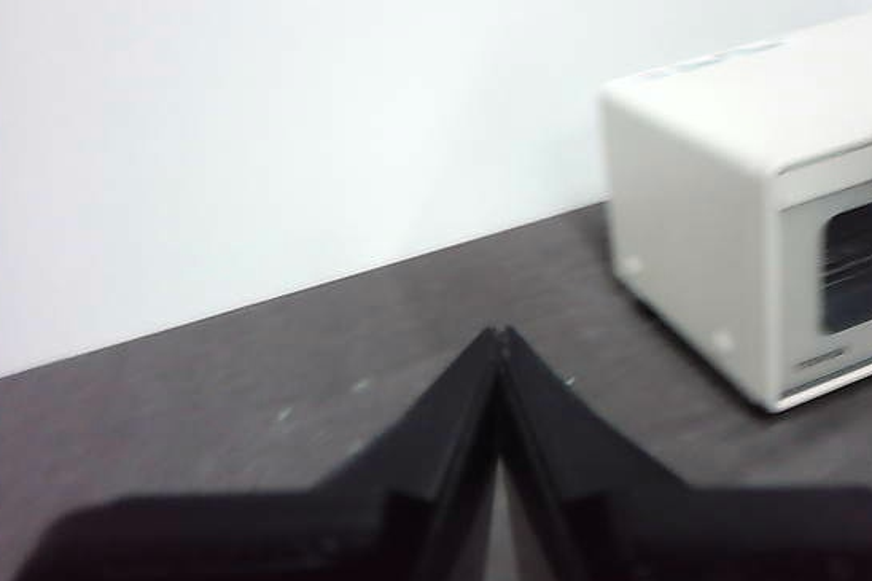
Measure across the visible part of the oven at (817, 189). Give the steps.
Real size ~ 27.1 cm
Edge pixels: (779, 40), (866, 376)
Size in pixels = sqrt((866 - 779)**2 + (376 - 40)**2) = 347 px
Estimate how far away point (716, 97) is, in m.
0.506
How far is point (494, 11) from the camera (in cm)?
71.5
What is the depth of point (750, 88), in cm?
51.2
